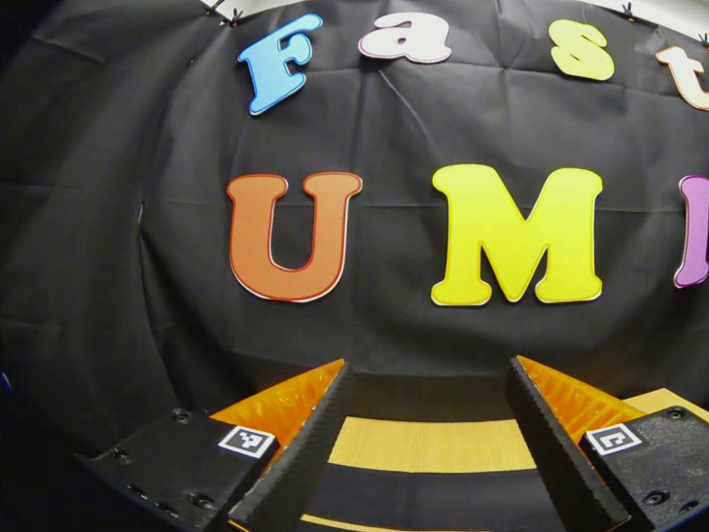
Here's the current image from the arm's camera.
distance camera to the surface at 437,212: 20.0 inches.
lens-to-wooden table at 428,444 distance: 20.2 inches.
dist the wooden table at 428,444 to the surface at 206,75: 42.6 inches.
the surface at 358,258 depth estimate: 21.9 inches.
